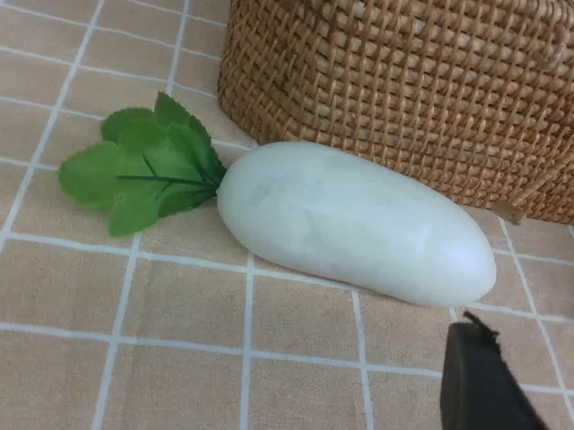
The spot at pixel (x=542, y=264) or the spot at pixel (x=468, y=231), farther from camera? The spot at pixel (x=542, y=264) is further away.
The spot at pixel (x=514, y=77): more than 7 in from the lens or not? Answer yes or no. Yes.
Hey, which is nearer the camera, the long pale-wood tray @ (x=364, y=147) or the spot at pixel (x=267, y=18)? The camera can't see the long pale-wood tray from here.
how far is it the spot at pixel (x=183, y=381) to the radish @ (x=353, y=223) About 3.3 in.
